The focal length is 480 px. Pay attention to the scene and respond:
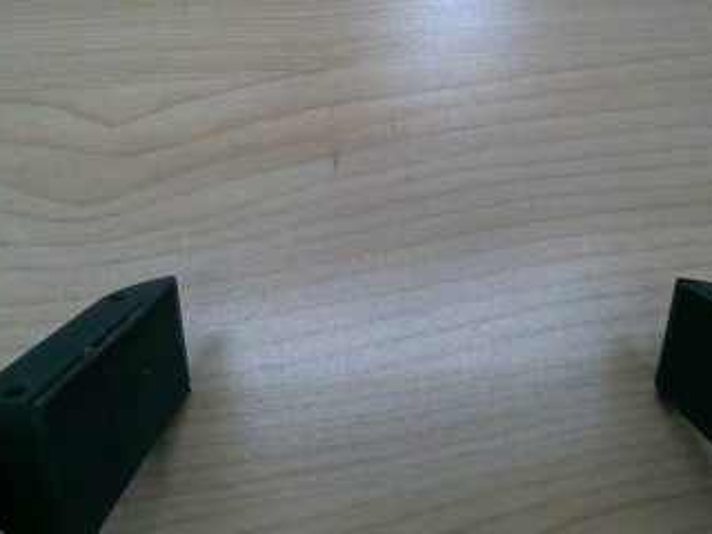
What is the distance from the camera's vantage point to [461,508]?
8.7 centimetres

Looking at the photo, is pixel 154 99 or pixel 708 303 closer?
pixel 708 303

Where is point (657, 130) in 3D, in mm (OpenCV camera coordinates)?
(79, -36, 123)

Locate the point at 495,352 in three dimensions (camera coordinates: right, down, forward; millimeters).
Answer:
(29, 18, 99)

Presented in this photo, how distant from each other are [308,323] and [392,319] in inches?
0.71

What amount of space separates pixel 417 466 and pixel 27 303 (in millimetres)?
90

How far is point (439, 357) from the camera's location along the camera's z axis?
9.9 centimetres

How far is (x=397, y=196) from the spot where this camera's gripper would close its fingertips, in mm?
25

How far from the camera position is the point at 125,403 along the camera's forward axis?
0.227 feet

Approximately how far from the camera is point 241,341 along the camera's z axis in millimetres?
103

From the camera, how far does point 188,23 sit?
0.482ft

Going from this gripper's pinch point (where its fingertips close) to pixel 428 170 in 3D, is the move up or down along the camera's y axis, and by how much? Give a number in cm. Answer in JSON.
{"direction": "up", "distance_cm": 3.2}

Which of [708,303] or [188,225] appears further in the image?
[188,225]

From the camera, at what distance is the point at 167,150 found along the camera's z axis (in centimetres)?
12.5

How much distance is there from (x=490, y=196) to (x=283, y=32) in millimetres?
80

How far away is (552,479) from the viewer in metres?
0.088

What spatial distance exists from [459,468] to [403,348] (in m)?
0.025

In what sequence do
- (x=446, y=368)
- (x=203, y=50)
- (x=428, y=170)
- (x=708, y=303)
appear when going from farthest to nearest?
(x=203, y=50) > (x=428, y=170) > (x=446, y=368) > (x=708, y=303)

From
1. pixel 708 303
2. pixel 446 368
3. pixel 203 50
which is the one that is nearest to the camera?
pixel 708 303

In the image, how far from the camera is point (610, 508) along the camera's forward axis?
8.6cm

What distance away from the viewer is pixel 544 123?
0.410 feet

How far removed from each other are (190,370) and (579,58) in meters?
0.131

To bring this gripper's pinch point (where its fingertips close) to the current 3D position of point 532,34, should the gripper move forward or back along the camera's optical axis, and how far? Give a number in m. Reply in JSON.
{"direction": "forward", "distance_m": 0.027}

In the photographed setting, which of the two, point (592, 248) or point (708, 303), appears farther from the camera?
point (592, 248)

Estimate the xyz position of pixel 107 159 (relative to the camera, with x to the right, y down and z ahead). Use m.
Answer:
(-0.063, -0.027, 0.125)

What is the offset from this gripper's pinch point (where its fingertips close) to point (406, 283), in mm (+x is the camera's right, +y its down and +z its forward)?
(-4, -4, -6)

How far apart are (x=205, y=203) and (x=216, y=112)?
0.095 feet
